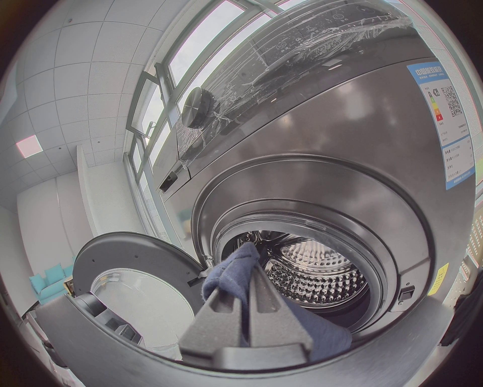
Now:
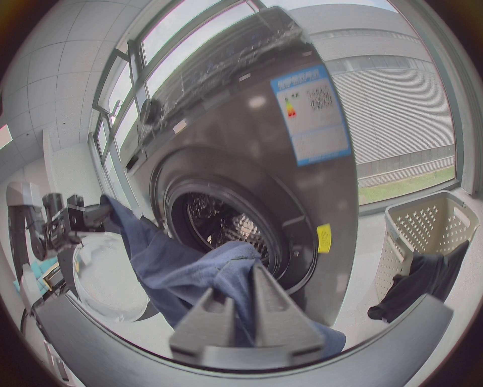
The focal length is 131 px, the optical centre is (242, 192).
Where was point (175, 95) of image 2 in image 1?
[245, 74]
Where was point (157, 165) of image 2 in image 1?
[206, 188]
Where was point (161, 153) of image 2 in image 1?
[215, 169]
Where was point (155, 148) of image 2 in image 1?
[205, 162]
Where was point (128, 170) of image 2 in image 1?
[163, 192]
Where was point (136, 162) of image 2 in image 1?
[174, 183]
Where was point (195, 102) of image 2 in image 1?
[288, 81]
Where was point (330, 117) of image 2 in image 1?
moved
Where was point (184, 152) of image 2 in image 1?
[260, 168]
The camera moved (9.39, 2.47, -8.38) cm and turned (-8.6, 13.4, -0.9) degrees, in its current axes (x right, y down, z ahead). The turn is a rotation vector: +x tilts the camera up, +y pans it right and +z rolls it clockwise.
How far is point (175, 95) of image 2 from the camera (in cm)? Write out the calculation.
In image 1: (245, 74)
Lens distortion: too large to triangulate
Depth ~ 17.1 cm
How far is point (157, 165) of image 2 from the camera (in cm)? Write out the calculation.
In image 1: (206, 188)
Lens distortion: too large to triangulate
Depth ~ 26.9 cm
